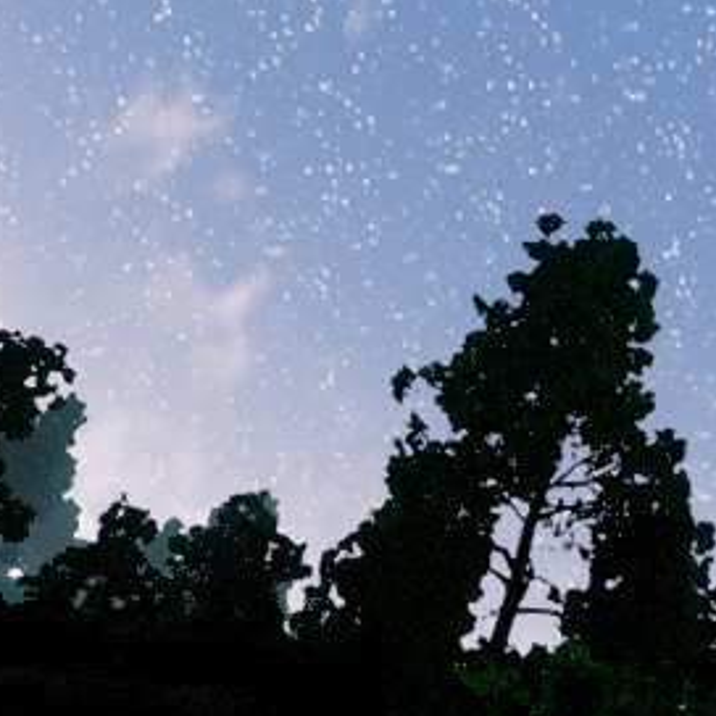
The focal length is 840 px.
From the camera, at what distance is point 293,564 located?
54827 mm

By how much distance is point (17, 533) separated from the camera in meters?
61.1

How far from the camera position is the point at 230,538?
67629 millimetres

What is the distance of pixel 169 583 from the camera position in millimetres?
62443

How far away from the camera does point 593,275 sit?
187 ft

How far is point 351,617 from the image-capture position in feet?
187

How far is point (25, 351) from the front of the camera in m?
63.2

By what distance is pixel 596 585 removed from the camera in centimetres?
4170

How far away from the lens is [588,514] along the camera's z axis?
5192 cm
